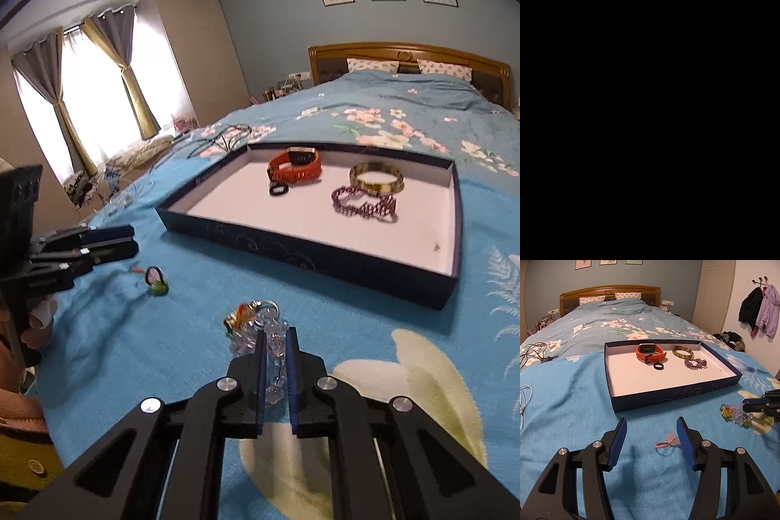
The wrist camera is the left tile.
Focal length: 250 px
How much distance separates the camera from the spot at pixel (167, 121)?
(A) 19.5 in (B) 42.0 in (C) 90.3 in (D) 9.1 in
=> C
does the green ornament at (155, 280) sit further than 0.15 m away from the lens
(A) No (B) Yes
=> B
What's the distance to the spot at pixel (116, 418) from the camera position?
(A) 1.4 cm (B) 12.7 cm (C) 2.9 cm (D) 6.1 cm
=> B
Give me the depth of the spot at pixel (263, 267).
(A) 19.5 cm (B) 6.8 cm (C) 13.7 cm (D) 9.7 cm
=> A
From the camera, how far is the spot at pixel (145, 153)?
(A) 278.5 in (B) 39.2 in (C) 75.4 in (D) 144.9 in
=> C
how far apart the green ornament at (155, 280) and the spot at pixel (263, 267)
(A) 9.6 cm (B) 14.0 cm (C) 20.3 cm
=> A
